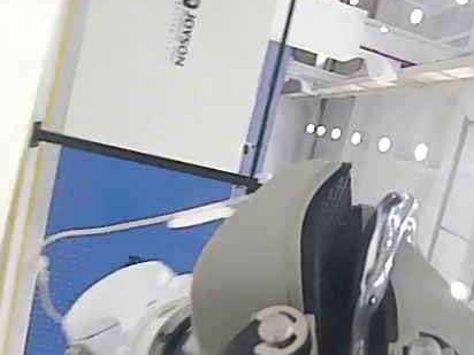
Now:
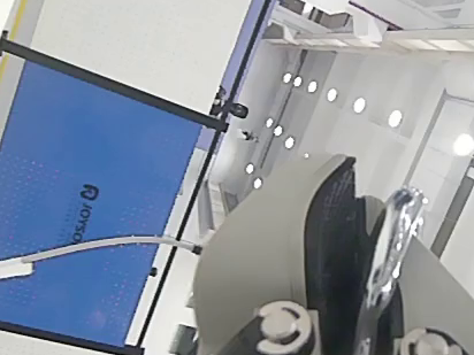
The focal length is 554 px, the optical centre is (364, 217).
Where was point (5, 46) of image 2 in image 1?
[40, 135]
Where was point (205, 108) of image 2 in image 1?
[234, 167]
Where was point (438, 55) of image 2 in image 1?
[454, 84]
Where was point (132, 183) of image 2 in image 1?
[173, 248]
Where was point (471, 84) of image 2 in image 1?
out of view
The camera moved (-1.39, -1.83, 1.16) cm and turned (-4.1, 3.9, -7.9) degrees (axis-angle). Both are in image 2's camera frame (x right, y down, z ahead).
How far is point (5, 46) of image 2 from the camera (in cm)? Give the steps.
Same point in image 1: (40, 135)
Lens distortion: too large to triangulate
Estimated depth ~ 276.4 cm
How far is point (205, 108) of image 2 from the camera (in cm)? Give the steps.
Same point in image 1: (234, 167)
Lens distortion: small
With the camera's turn undone = (234, 167) rotated by (4.1, -3.9, 7.9) degrees = (203, 105)
Shift in y = 105 - 108 = -3 px, too small to triangulate
Estimated depth ~ 308.2 cm
